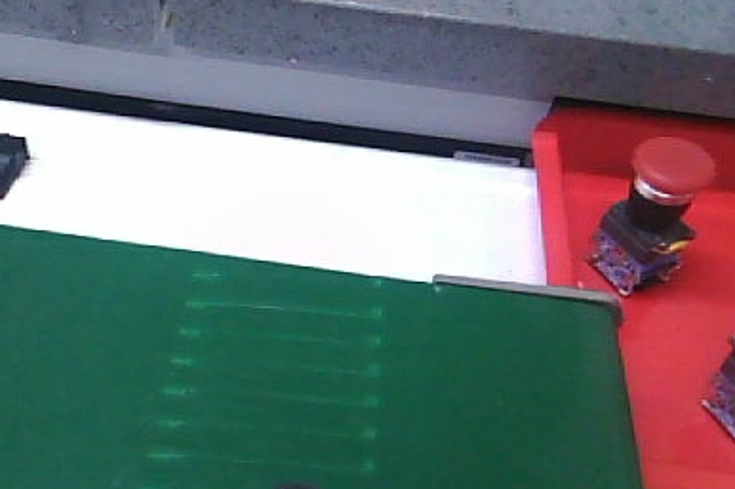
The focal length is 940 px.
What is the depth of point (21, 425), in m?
0.34
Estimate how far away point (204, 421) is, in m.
0.34
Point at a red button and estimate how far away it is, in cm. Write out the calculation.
Position in the image: (673, 164)
Opposite edges: (635, 166), (715, 166)
Size in pixels = 715 − 635 = 80 px
Physical size ≈ 3.6 cm
Distance = focal length × physical size / size in pixels = 940 × 3.6 / 80 = 42.3 cm
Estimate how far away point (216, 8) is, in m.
0.50
